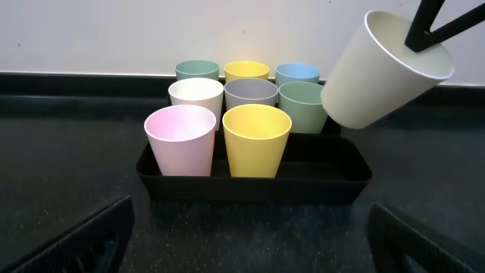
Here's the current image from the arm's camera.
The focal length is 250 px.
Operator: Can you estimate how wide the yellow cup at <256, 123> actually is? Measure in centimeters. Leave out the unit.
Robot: 6
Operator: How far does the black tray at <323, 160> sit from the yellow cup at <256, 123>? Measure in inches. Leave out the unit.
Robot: 5
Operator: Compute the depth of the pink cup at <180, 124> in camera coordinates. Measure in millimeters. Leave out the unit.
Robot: 287
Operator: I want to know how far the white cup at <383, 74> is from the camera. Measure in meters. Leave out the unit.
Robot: 0.18
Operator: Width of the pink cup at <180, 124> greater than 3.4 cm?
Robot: yes
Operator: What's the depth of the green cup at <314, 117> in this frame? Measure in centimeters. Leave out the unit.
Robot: 33
